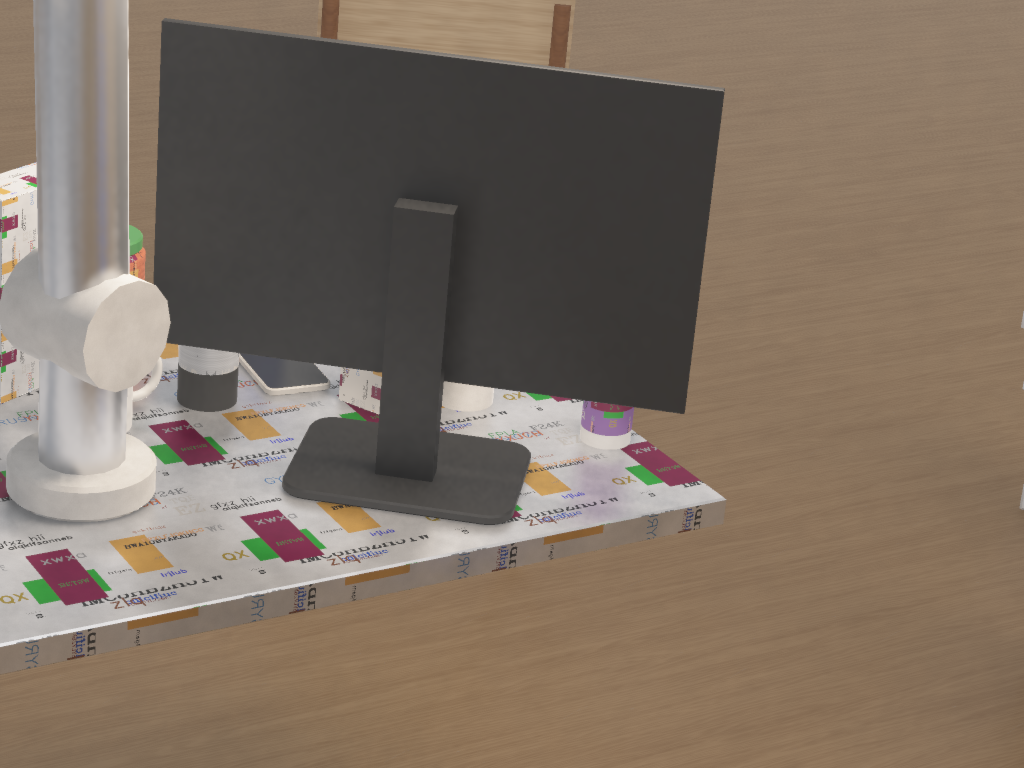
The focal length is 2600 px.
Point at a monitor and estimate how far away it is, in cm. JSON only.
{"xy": [430, 241], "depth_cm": 236.3}
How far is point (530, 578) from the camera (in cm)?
418.5
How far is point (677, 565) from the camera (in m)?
4.270
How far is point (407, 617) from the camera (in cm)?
403.5
